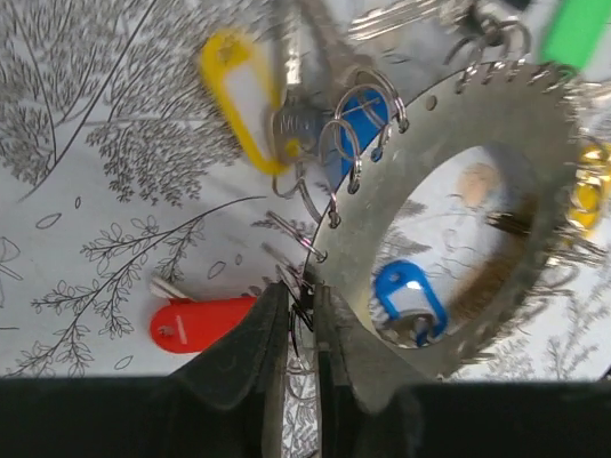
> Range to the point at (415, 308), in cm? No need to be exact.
22 cm
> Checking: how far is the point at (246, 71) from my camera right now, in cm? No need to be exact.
16 cm
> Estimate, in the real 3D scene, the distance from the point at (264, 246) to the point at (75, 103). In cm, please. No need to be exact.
8 cm
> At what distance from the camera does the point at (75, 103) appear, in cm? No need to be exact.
15 cm
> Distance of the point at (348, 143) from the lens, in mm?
176 mm
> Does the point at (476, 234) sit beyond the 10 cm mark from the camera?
yes
